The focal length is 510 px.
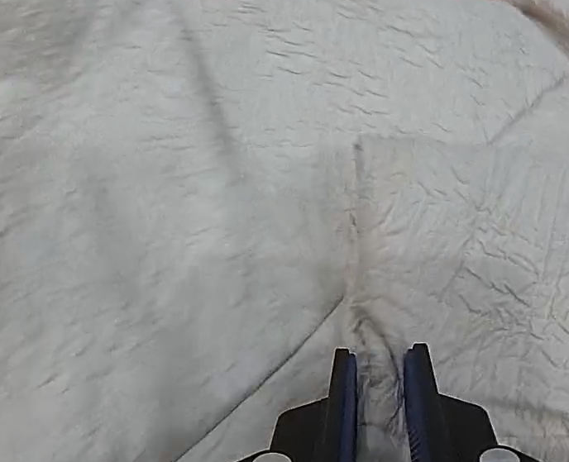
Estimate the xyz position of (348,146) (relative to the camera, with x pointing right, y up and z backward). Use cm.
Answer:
(2.0, 2.6, -15.7)

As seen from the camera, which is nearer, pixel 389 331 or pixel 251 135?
pixel 389 331

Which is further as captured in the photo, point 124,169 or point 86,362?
point 124,169

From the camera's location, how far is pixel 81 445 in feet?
0.327

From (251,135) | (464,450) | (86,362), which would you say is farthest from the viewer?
(251,135)

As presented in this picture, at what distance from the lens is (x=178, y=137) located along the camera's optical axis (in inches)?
5.59

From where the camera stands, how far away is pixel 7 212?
11.5cm

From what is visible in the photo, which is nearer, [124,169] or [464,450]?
[464,450]

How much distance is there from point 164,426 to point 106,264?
0.041 metres

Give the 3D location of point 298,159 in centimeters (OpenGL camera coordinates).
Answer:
(0.4, 2.1, -15.2)

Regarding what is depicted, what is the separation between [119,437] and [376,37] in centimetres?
16.1

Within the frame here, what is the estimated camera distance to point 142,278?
122 millimetres

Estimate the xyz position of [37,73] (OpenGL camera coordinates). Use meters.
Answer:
(-0.075, 0.046, -0.135)

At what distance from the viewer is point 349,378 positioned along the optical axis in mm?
104

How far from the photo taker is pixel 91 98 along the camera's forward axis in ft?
0.462

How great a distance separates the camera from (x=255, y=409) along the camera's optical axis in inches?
4.51

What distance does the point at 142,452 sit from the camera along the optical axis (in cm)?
10.4

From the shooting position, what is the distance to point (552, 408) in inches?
4.54

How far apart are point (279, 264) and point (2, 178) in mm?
77

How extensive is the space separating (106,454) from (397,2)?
19.5 cm

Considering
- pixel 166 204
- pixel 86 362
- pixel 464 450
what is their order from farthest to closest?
pixel 166 204 > pixel 86 362 > pixel 464 450

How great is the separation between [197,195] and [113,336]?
4.4 cm
